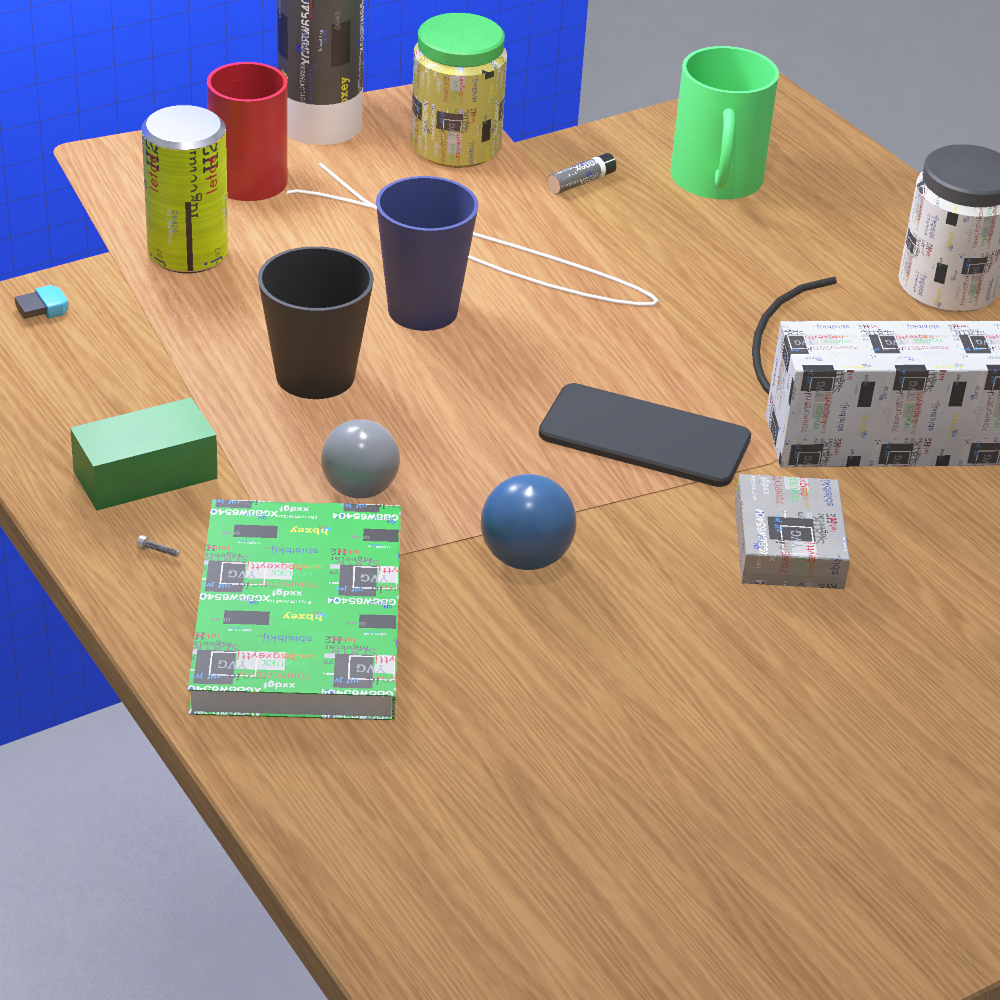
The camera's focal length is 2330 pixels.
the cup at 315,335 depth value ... 1.7 m
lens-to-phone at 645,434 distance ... 1.7 m
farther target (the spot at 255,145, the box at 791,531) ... The spot at 255,145
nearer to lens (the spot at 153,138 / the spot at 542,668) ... The spot at 542,668
